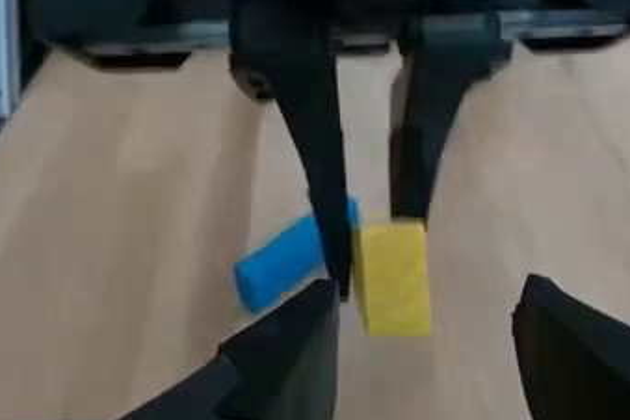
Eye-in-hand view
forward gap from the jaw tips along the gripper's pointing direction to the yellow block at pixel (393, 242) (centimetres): 4.5
